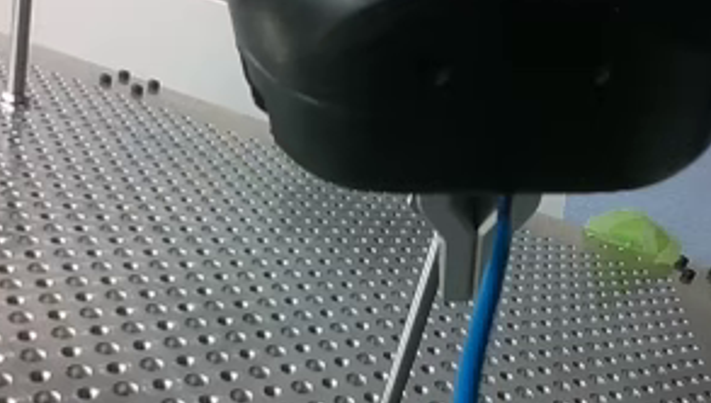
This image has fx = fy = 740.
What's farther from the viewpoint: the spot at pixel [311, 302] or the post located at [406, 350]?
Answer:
the spot at pixel [311, 302]
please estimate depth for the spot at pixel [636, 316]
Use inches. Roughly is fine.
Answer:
19 in
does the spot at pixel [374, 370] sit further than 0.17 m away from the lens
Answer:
yes
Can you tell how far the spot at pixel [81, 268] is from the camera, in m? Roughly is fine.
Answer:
0.37 m
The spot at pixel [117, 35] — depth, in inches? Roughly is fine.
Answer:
48 in
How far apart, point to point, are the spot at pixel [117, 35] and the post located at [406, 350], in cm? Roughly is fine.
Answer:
105 cm
